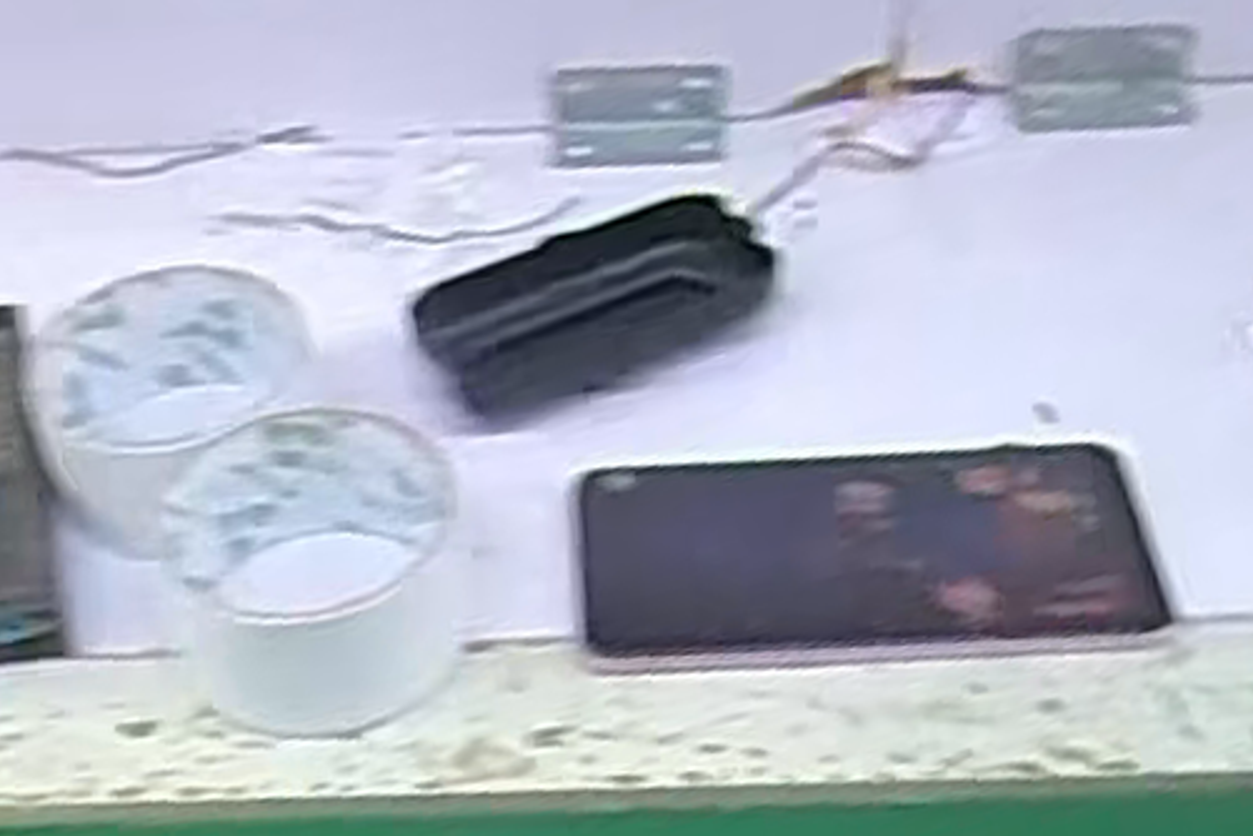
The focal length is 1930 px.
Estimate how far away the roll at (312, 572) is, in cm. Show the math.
Opposite edges: (310, 407), (310, 736)
Real size across the view ≈ 8.9 cm
Apparent size = 736 − 407 = 329 px
Depth = focal length × real size ÷ apparent size = 1930 × 8.9 ÷ 329 = 52.2 cm
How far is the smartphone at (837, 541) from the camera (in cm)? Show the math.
Opposite edges: (576, 571), (1149, 541)
Real size across the view ≈ 15.8 cm
Apparent size = √((1149 − 576)² + (571 − 541)²) = 574 px
Depth = focal length × real size ÷ apparent size = 1930 × 15.8 ÷ 574 = 53.1 cm
